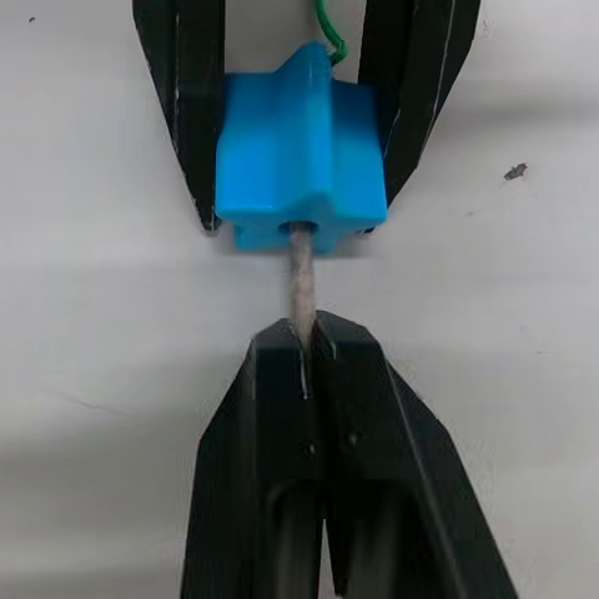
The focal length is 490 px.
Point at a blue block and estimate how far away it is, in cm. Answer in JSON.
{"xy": [298, 146], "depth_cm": 8.4}
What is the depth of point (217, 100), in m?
0.09
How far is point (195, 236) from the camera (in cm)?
11.0
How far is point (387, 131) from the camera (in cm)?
9.3
